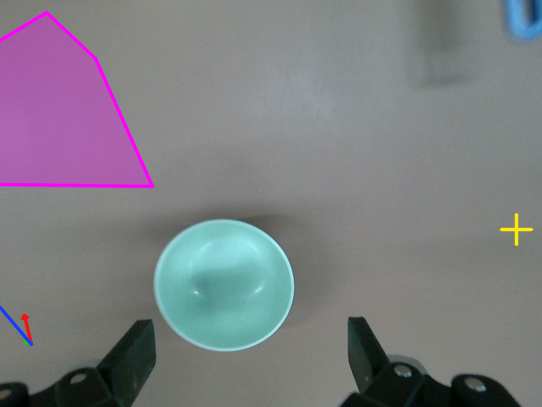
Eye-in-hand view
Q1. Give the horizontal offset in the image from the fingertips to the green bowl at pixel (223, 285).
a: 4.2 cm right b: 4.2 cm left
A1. b

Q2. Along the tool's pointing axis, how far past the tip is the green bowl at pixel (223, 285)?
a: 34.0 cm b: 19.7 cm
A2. b

